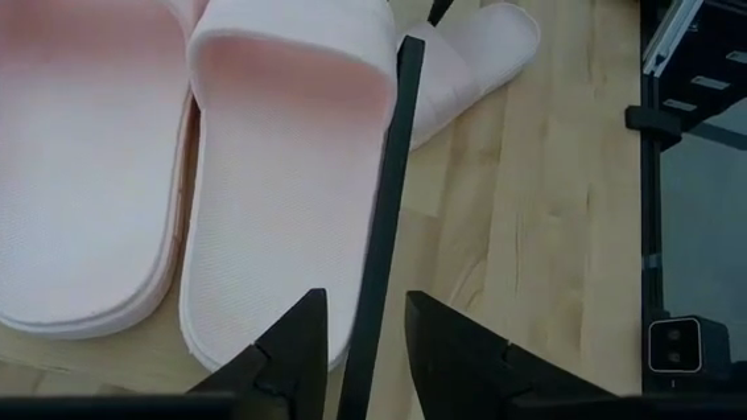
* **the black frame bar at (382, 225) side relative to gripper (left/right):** Right
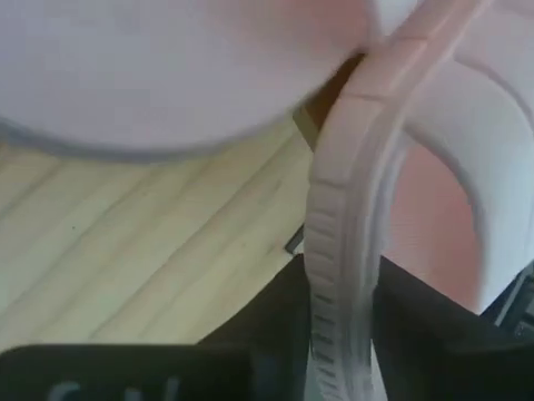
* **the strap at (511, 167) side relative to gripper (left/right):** Right
